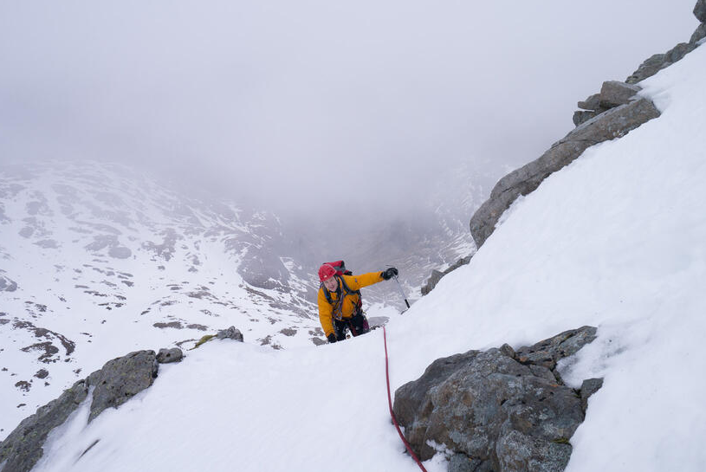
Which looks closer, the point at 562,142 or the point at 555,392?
the point at 555,392

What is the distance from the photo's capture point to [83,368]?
70.4 meters

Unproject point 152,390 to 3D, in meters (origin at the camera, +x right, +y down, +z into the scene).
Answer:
(-8.04, 6.19, 13.38)

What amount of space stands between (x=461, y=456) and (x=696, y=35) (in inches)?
1094

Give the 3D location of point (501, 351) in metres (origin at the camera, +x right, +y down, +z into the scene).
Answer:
(2.35, 1.82, 5.28)

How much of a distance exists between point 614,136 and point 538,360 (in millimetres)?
12253

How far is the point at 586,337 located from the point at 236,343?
15.6 m

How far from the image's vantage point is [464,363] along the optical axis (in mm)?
5783

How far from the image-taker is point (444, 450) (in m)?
4.72

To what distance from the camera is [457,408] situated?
4.83 m

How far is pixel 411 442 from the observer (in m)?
5.28

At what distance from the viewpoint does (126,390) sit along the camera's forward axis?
13.5 m

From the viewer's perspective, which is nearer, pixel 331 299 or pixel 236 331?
pixel 331 299

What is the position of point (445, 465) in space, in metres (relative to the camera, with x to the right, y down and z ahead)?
(1.30, 3.20, 4.64)

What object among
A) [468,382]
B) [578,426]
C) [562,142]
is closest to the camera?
[578,426]

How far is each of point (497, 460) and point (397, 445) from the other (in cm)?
192

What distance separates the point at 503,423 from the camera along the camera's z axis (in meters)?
4.26

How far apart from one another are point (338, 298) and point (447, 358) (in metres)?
7.03

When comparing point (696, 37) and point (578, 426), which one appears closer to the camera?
point (578, 426)

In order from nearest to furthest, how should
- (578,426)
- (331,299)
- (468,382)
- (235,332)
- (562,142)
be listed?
(578,426)
(468,382)
(331,299)
(562,142)
(235,332)

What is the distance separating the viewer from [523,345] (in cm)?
547

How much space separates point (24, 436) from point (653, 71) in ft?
116

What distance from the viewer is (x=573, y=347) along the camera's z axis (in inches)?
180
